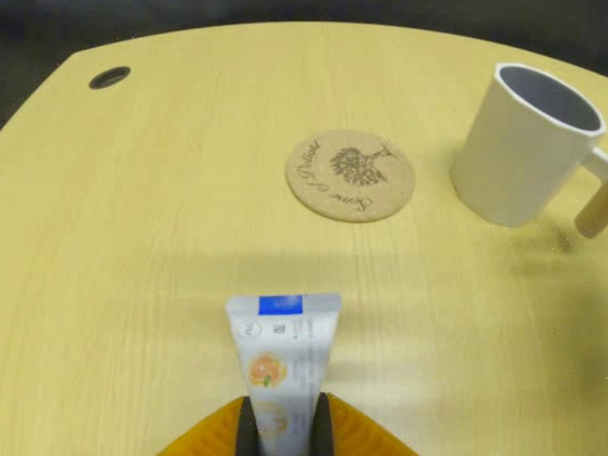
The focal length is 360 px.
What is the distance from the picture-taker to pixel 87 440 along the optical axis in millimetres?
131

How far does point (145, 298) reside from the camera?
7.33 inches

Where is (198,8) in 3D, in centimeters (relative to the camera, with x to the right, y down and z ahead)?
(-19.2, -49.2, 54.3)

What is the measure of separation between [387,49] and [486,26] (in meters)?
0.364

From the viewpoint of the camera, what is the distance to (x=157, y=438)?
0.449ft

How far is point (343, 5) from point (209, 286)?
25.20 inches

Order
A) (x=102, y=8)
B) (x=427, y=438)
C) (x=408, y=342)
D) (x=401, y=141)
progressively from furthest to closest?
(x=102, y=8) > (x=401, y=141) > (x=408, y=342) > (x=427, y=438)

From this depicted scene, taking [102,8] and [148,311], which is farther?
[102,8]

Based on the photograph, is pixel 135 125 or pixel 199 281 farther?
pixel 135 125

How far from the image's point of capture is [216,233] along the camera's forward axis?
21.4cm

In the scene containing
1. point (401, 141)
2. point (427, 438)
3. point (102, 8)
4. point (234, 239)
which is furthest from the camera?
point (102, 8)

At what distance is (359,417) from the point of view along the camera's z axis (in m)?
0.115

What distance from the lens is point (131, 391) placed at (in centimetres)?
15.2

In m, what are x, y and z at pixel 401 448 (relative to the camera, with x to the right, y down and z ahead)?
(0.034, 0.081, 0.092)

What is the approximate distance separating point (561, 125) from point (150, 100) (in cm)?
34.9

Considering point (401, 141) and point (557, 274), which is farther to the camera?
point (401, 141)

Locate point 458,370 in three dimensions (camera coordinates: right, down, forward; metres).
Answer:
(0.083, 0.083, 0.160)

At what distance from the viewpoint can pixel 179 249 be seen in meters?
0.207

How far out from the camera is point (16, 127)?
1.036ft

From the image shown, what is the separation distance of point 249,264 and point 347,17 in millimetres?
616

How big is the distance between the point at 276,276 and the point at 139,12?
0.699m

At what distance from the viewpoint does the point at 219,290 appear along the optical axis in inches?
7.49

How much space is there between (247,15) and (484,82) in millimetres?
466
